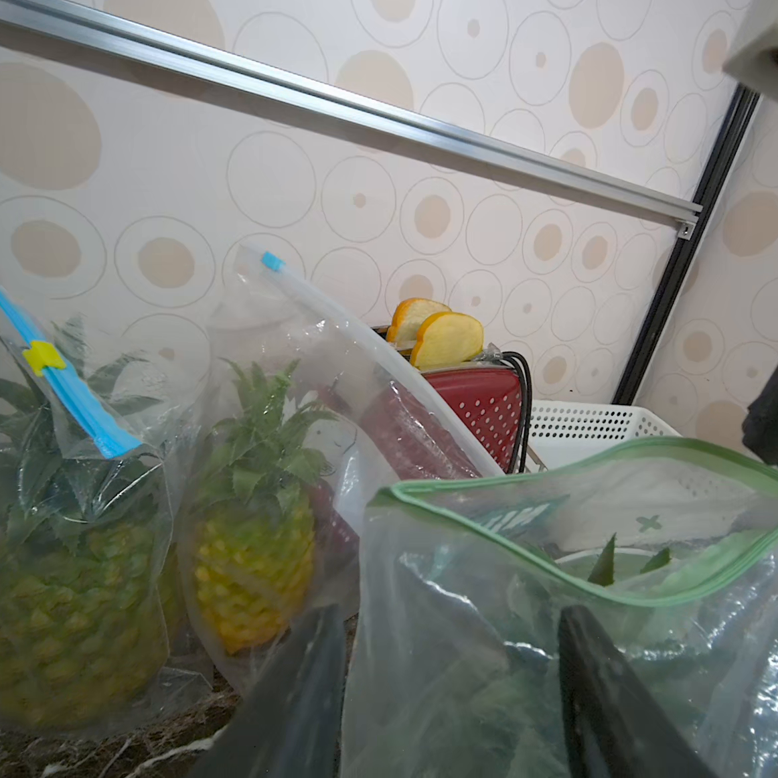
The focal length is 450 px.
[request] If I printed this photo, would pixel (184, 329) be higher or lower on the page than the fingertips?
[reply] Pixel (184, 329) is higher in the photo.
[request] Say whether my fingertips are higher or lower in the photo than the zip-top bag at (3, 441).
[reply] In the photo, the fingertips appear lower than the zip-top bag at (3, 441).
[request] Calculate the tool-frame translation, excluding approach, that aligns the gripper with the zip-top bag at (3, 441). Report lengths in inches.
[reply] You'd move 9.0in left and 1.8in down.
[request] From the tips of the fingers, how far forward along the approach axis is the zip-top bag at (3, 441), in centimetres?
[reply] That'd be 13.1cm.
